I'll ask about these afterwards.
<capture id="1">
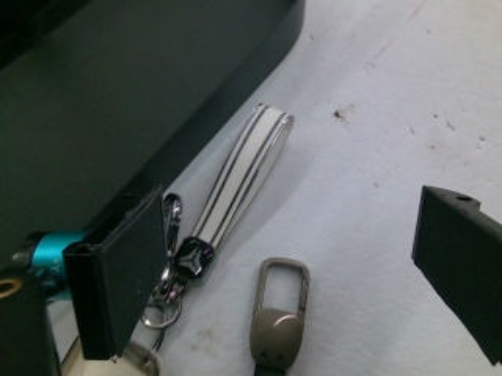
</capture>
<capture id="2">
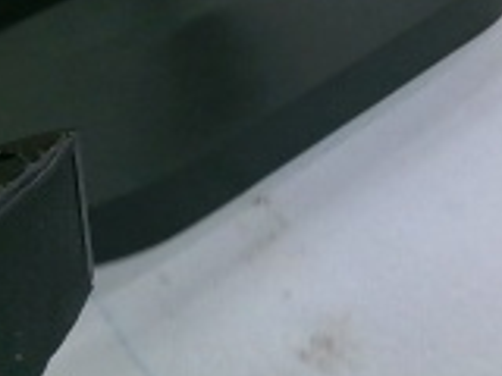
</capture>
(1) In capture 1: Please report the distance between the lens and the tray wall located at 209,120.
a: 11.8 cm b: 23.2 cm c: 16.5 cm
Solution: c
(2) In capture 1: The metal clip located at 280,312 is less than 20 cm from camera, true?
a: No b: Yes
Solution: b
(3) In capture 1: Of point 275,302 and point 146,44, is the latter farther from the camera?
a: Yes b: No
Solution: a
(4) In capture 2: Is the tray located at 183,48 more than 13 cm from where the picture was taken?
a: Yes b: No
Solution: a
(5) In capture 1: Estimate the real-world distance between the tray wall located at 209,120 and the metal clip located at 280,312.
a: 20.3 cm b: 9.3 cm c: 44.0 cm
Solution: b
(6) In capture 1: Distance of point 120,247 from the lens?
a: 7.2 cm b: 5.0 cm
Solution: a
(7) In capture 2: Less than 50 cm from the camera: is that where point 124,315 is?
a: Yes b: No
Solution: a
